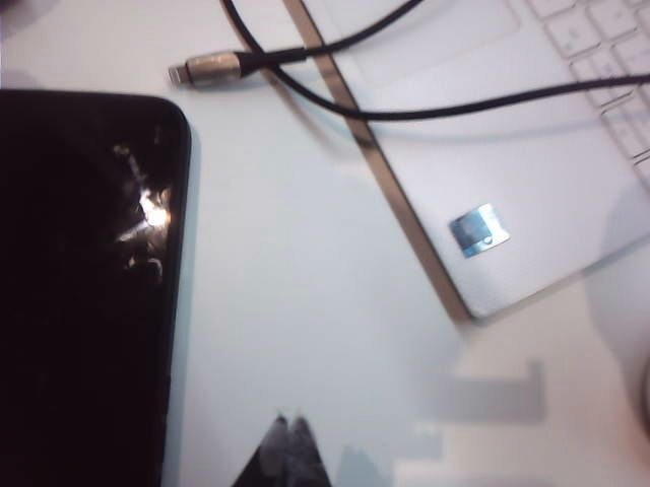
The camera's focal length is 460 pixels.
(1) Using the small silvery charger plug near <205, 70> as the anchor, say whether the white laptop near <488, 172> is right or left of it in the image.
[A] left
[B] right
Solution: [B] right
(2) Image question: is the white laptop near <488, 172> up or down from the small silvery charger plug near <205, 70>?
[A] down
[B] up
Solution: [A] down
